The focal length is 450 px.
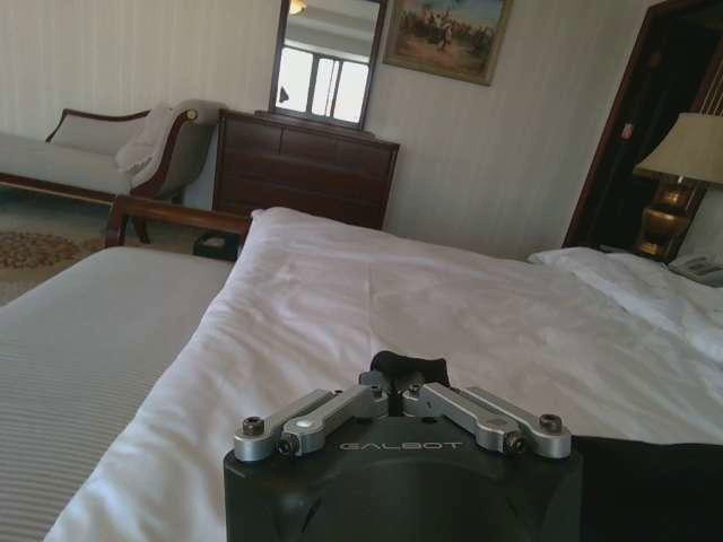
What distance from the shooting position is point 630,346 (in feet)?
3.14

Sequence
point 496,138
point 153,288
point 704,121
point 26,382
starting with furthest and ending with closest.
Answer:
point 496,138 > point 704,121 > point 153,288 > point 26,382

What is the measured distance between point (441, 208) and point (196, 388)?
3.12 meters

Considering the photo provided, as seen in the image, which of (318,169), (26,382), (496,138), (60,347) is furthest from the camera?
(496,138)

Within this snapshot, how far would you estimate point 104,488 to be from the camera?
1.376ft

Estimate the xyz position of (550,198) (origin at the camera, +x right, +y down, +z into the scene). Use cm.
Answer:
(148.9, -62.5, 350.8)

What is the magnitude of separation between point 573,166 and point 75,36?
144.70 inches

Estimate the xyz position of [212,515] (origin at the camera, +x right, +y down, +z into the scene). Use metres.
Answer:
(-0.137, 0.219, 0.407)

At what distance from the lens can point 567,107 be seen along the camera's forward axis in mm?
3286

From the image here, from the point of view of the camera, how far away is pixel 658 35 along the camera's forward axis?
2970 millimetres

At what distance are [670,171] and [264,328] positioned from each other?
2.20m

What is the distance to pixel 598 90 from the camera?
10.676ft

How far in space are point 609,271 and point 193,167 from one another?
2.60 m

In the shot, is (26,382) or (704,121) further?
(704,121)

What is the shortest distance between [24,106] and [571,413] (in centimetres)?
388.9

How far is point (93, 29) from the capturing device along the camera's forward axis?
297.0 centimetres

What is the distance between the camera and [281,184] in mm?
2919

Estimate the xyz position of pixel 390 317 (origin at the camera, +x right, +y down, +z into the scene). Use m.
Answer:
(0.055, 0.080, 0.874)

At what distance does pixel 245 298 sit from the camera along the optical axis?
2.876 feet

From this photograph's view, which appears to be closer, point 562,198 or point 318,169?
point 318,169

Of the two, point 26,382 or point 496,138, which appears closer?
point 26,382

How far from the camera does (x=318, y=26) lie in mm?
2995

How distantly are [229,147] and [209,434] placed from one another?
261.6 centimetres
